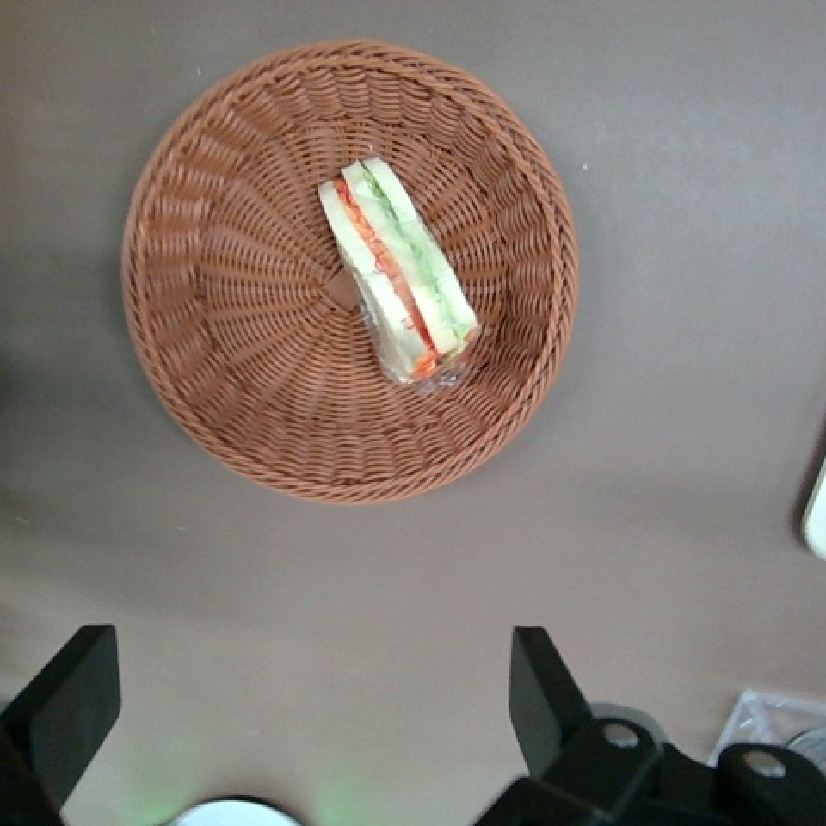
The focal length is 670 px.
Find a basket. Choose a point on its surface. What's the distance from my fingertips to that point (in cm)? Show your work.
Where the fingertips would meet: at (320, 635), depth ≈ 16.3 cm
Basket: at (252, 339), depth ≈ 48.3 cm
Forward = object depth - fingertip depth = 48.3 - 16.3 = 32.0 cm
Right of the fingertips ≈ -7.3 cm
Down from the fingertips ≈ -11.2 cm
Total distance = sqrt(forward^2 + right^2 + down^2) = sqrt(32.0^2 + (-7.3)^2 + (-11.2)^2) = 34.7 cm
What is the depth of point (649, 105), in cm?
43.4
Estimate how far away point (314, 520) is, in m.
0.541
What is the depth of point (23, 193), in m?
0.472
